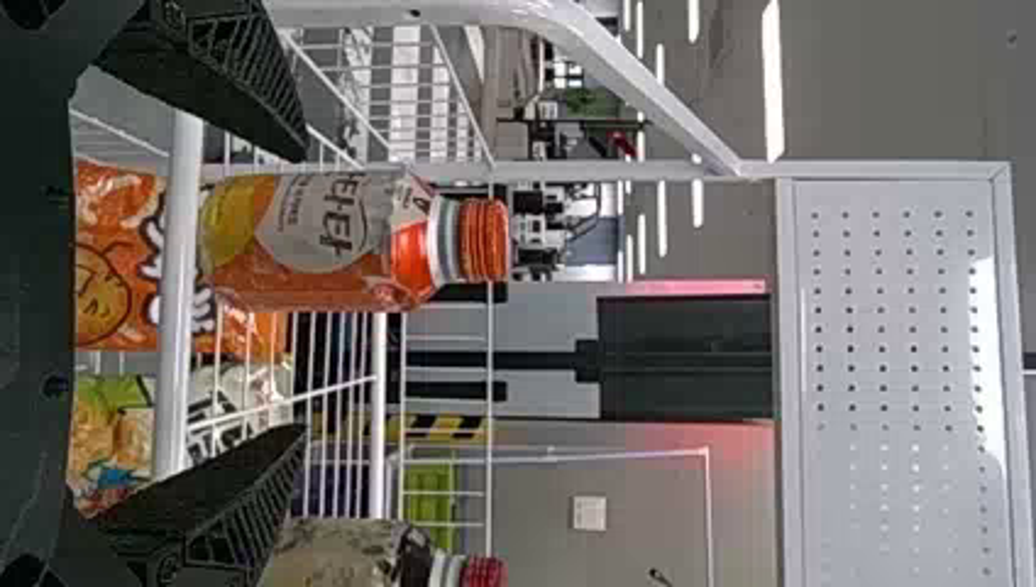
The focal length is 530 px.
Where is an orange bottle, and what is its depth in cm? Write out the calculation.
Position in the image: (321, 240)
Edge pixels: (201, 240), (507, 240)
Size in the image = 507 − 201 = 306 px
Actual size ≈ 13.0 cm
Distance from the camera = focal length × actual size / size in the image = 530 × 13.0 / 306 = 22.5 cm
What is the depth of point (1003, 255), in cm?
43.3
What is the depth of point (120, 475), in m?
0.402
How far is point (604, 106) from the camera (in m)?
8.433
